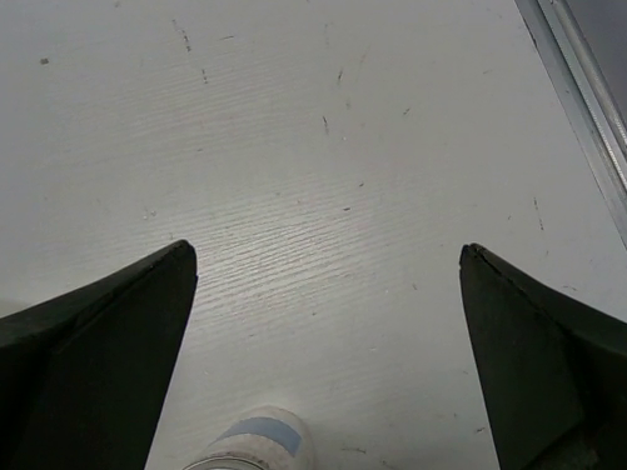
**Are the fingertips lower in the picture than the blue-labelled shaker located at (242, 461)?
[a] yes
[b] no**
[b]

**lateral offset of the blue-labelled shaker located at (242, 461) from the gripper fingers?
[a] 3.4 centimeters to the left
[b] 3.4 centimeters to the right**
[a]

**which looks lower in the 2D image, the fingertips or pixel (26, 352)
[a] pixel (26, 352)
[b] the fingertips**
[a]

